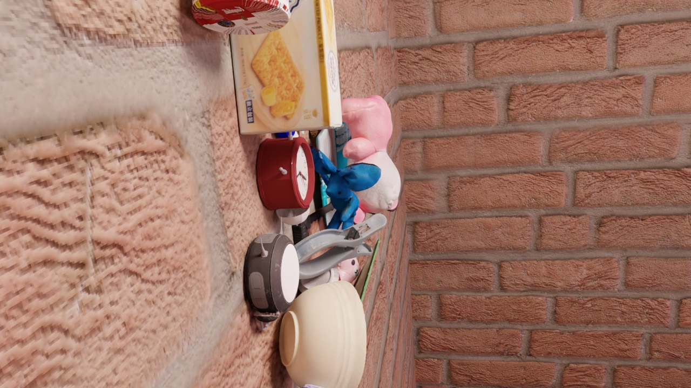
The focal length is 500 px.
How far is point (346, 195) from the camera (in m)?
0.686
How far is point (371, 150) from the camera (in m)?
0.806
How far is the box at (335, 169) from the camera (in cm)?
90.4
